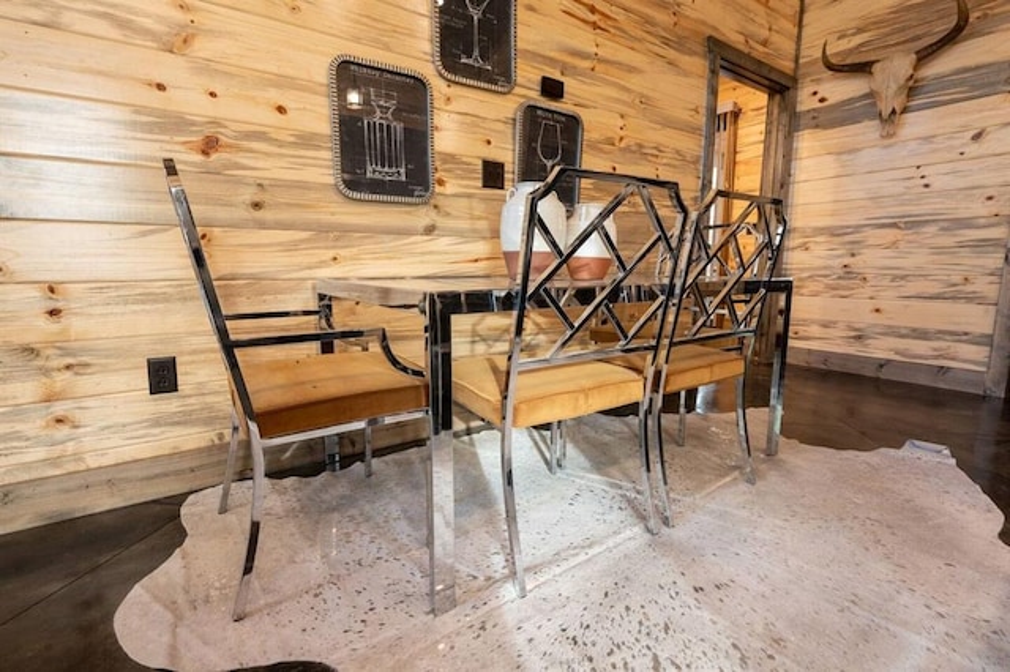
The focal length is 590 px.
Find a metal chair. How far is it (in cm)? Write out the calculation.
Position in the image: (294, 380)
Edge pixels: (168, 160), (430, 504)
Size in the image = √((430 - 168)² + (504 - 160)²) = 432 px
Physical size ≈ 106.3 cm
Distance = focal length · physical size / size in the image = 590 · 106.3 / 432 = 145.2 cm
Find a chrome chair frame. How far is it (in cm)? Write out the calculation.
Position in the image: (243, 392)
Edge pixels: (174, 161), (243, 616)
Size in the image = √((243 - 174)² + (616 - 161)²) = 460 px
Physical size ≈ 100.2 cm
Distance = focal length · physical size / size in the image = 590 · 100.2 / 460 = 128.5 cm
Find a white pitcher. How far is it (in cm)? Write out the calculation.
Position in the image: (516, 224)
Edge pixels: (515, 278), (537, 182)
Size in the image = √((537 - 515)² + (278 - 182)²) = 98 px
Physical size ≈ 31.1 cm
Distance = focal length · physical size / size in the image = 590 · 31.1 / 98 = 187.2 cm
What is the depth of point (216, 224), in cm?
189.7
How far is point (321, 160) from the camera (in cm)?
205.6
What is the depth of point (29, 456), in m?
1.709
